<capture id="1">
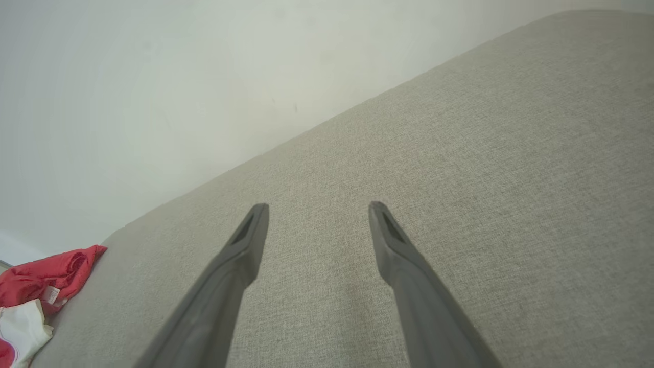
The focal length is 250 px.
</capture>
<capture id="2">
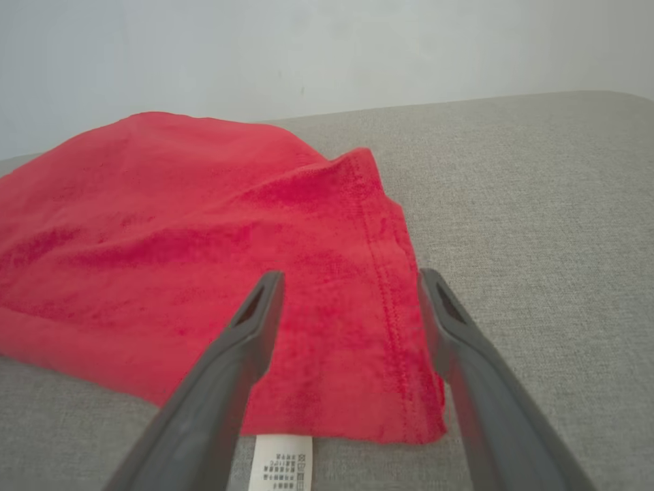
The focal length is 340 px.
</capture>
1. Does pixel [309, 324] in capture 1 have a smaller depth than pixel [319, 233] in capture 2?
yes
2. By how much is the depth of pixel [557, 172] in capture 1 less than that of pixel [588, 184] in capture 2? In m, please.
0.058
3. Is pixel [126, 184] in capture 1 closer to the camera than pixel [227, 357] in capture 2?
no
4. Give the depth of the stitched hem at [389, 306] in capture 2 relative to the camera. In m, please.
0.165
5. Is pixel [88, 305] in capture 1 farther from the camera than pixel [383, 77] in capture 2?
no
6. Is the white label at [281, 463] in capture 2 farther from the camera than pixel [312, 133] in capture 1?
no
